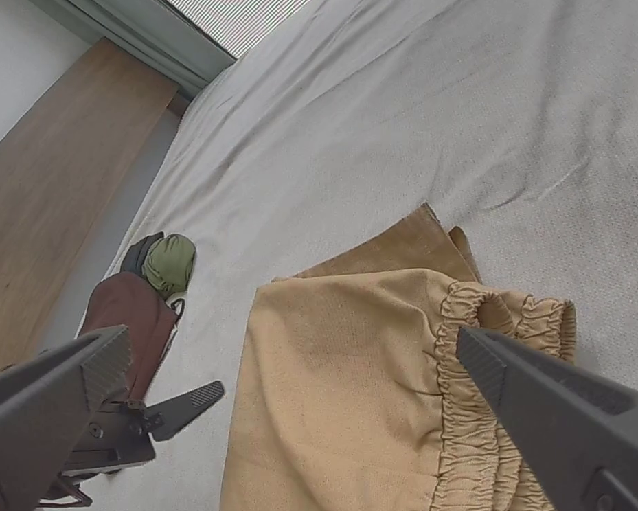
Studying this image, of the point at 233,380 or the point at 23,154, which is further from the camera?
the point at 23,154

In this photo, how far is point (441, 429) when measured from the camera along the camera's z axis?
188mm

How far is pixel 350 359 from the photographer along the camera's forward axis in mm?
259

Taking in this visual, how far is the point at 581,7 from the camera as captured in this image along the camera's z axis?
23.1 centimetres

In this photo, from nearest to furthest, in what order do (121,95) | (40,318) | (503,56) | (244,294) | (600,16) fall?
(600,16), (503,56), (244,294), (40,318), (121,95)

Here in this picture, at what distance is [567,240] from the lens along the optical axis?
0.657 ft

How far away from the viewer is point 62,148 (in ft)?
3.056

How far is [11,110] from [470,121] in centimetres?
132.8

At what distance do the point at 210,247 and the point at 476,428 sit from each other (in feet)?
1.549

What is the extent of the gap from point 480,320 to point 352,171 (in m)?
0.244

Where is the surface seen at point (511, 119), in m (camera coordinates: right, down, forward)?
(0.160, -0.102, 0.259)

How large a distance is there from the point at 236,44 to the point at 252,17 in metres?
0.140

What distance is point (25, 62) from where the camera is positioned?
900mm

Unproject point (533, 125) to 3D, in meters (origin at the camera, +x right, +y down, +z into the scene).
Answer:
(0.169, -0.091, 0.241)

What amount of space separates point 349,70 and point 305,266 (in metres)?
0.320

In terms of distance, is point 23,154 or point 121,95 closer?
point 23,154

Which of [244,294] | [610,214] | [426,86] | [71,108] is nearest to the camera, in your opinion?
[610,214]

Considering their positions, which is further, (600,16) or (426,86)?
(426,86)

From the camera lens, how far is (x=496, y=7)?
315mm

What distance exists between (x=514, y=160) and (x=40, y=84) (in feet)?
4.688

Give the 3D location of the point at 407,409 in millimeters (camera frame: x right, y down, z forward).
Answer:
(51, 91, 209)

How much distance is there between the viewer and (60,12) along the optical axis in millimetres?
958

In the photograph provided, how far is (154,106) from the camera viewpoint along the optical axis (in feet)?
3.959
